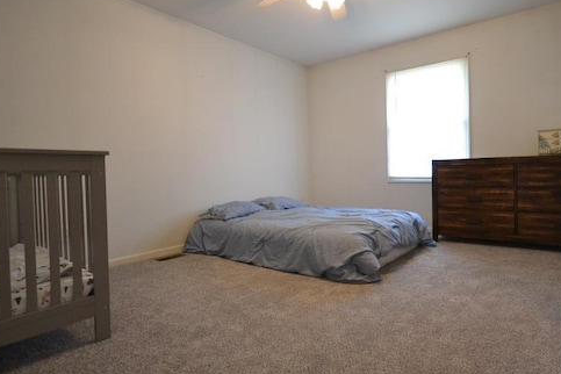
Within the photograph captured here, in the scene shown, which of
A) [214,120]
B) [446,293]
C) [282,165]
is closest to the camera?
[446,293]

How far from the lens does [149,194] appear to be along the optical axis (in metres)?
3.36

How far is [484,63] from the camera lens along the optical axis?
3.41m

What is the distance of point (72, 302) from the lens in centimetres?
161

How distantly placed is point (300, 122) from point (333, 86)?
2.42 feet

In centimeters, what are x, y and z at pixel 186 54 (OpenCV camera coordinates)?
(-99, -144, 361)

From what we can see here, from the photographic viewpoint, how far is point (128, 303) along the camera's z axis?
217cm

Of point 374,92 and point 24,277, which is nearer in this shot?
point 24,277

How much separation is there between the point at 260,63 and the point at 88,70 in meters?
2.05

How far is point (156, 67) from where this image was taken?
3.38 meters

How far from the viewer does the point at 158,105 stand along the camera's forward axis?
3409 millimetres

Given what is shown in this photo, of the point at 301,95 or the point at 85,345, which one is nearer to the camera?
the point at 85,345

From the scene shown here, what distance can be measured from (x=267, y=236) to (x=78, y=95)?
198 centimetres

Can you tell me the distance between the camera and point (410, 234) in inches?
116

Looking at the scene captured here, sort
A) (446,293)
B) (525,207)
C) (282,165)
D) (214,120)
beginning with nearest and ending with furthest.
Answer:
1. (446,293)
2. (525,207)
3. (214,120)
4. (282,165)

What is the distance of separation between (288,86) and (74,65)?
8.68ft

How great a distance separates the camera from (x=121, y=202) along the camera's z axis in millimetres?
3176

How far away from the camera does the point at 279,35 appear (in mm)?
3887

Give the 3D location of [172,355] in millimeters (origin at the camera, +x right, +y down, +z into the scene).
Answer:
(-460, 735, 1508)

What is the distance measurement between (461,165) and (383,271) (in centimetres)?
160

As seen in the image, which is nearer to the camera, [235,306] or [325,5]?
[235,306]

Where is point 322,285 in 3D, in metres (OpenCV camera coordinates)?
(0.31, 0.69, 2.31)

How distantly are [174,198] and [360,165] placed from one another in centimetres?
251
